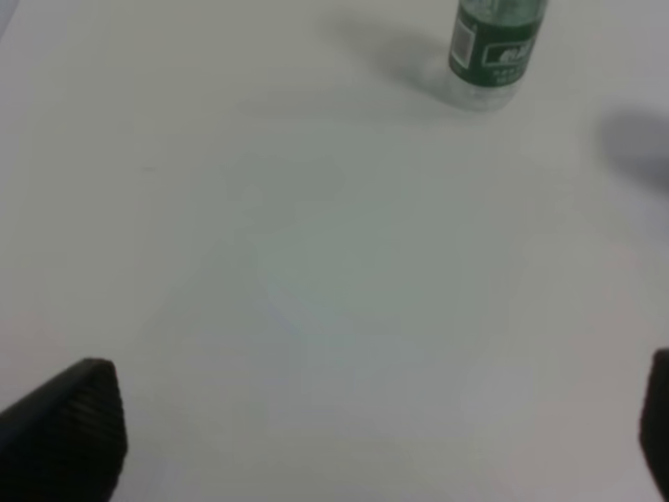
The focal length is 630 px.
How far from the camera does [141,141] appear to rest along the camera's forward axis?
1.412 feet

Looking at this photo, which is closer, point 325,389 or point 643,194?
point 325,389

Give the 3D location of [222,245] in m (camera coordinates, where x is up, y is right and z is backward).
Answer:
(0.001, -0.065, -0.372)

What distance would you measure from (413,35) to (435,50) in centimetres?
2.7

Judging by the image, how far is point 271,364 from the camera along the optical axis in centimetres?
32.3

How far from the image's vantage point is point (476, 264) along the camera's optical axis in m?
0.363

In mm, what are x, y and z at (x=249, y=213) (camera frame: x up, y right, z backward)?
(20, -52, -388)

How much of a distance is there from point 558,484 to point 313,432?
112 millimetres

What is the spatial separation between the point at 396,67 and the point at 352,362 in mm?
253

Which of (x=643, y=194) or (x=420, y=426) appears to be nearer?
(x=420, y=426)

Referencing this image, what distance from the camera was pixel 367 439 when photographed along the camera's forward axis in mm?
298

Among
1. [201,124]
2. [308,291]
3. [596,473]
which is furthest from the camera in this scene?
[201,124]

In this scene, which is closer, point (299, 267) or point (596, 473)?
point (596, 473)

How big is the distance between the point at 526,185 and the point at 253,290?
18.4cm

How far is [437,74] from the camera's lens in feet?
1.556

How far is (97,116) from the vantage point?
17.61 inches

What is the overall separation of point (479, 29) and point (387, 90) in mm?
93

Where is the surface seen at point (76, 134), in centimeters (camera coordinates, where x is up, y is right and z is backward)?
(7.7, -17.4, -43.5)

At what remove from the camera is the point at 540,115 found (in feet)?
1.461

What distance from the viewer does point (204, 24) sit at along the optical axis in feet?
1.703

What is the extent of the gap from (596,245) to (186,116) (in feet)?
0.921

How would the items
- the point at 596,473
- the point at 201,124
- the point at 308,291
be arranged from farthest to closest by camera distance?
the point at 201,124
the point at 308,291
the point at 596,473

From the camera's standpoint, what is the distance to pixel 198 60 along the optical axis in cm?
48.8
